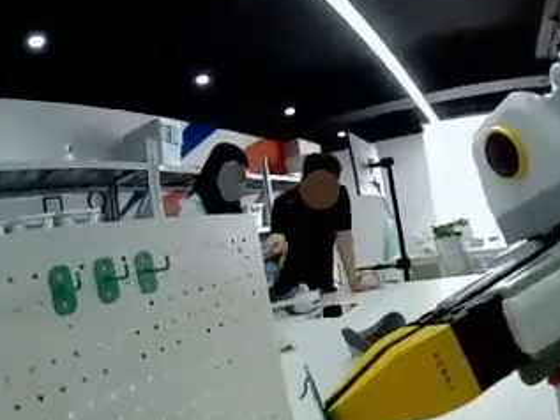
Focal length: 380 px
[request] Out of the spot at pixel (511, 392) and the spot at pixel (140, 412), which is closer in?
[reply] spot at pixel (140, 412)
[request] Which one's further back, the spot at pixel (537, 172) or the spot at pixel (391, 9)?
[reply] spot at pixel (391, 9)
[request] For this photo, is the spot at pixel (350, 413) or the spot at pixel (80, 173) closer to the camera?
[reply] spot at pixel (350, 413)
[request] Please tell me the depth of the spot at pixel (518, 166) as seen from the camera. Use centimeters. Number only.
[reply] 14.1
